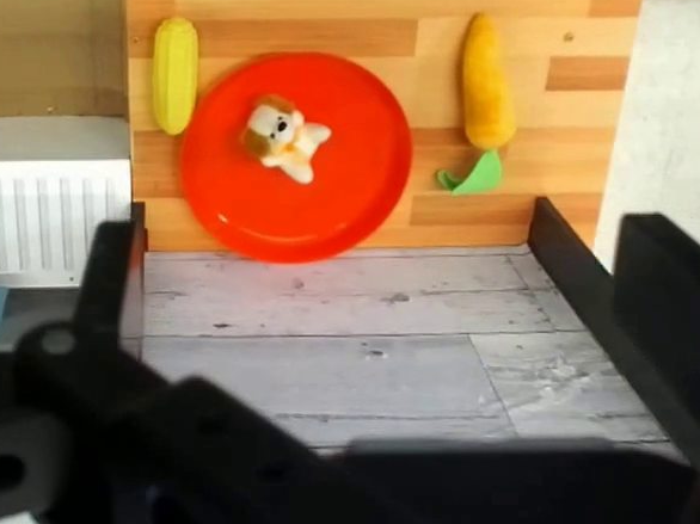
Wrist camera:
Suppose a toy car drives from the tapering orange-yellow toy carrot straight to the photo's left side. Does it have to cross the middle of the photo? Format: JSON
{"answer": "yes"}
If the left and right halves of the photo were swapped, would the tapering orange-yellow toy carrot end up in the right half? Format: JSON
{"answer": "no"}
